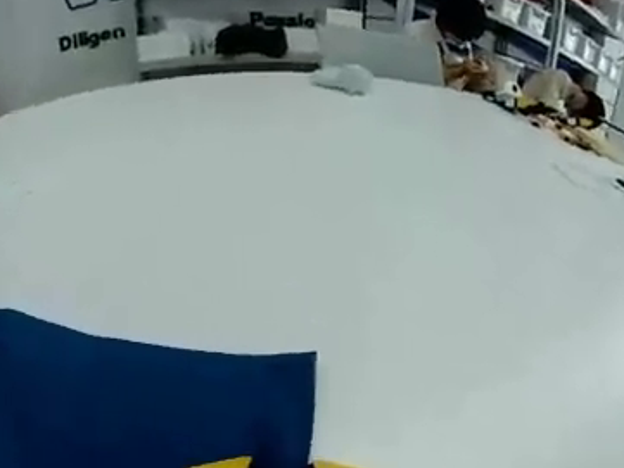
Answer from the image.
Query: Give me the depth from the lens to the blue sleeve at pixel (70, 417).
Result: Approximately 11.0 cm
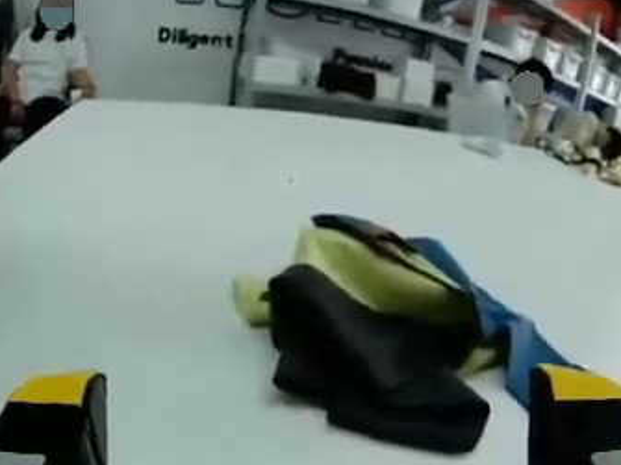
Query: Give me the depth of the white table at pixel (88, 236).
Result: Approximately 37.1 cm
